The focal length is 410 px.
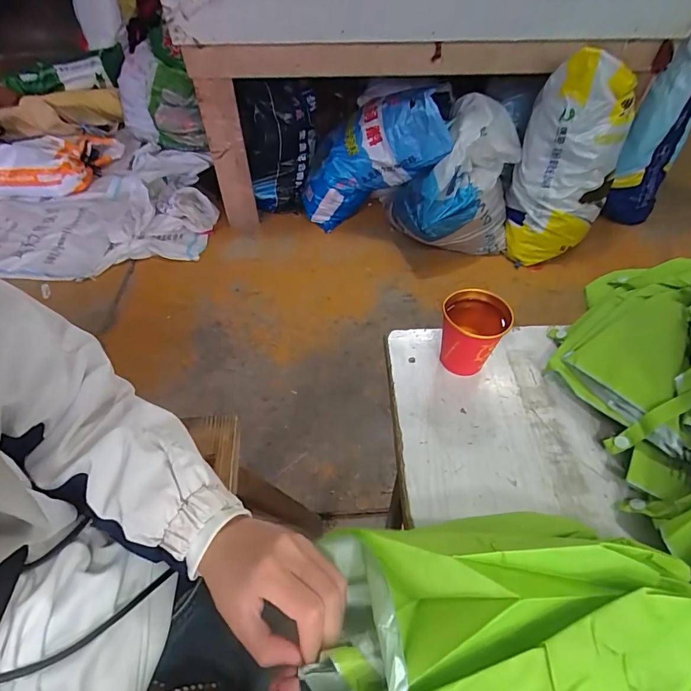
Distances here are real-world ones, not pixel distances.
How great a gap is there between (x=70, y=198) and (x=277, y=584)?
2485 millimetres

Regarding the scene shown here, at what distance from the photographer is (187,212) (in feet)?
6.152

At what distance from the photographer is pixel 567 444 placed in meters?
0.435

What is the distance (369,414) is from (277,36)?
4.302 ft

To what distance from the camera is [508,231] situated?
168.0 cm

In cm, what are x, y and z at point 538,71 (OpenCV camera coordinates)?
(69.9, -99.5, 148.5)

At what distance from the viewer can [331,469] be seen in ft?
3.900

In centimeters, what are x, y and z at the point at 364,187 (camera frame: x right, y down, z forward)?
(7.9, -67.2, 173.7)

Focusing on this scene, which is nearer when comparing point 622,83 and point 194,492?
point 194,492

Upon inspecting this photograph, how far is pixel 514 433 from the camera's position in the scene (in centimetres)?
44.5

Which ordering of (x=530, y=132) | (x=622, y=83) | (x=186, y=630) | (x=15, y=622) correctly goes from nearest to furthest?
(x=15, y=622) < (x=186, y=630) < (x=622, y=83) < (x=530, y=132)

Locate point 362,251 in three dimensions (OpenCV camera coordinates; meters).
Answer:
(0.075, -0.404, 1.754)

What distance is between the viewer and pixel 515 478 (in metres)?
0.413

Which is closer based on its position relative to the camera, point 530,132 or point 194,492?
point 194,492

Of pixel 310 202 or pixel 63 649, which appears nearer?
pixel 63 649

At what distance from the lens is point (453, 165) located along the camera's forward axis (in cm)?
149.9

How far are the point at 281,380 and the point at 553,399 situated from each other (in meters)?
1.038

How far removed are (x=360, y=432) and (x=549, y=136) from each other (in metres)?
1.237

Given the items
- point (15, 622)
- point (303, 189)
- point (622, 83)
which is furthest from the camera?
point (303, 189)

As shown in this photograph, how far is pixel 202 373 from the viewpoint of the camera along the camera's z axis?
1456 mm

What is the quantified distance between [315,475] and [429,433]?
800mm

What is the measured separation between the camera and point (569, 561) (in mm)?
272

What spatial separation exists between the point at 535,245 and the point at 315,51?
109.4 cm
